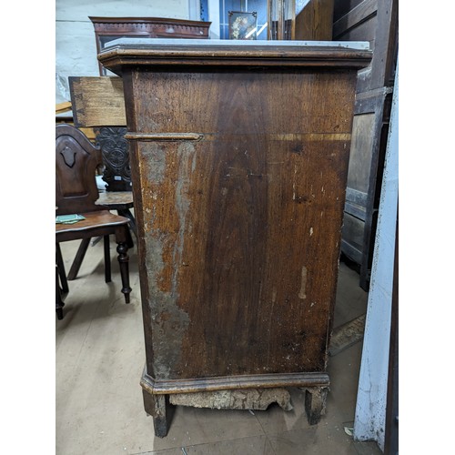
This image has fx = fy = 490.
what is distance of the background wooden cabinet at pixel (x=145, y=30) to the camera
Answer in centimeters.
360.3 centimeters
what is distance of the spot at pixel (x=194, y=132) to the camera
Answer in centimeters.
105.4 centimeters
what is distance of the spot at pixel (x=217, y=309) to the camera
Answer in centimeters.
119.9 centimeters
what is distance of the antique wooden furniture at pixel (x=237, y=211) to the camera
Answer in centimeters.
111.7 centimeters
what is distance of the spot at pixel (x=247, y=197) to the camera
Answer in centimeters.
111.0 centimeters
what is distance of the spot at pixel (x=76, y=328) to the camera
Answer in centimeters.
186.3 centimeters
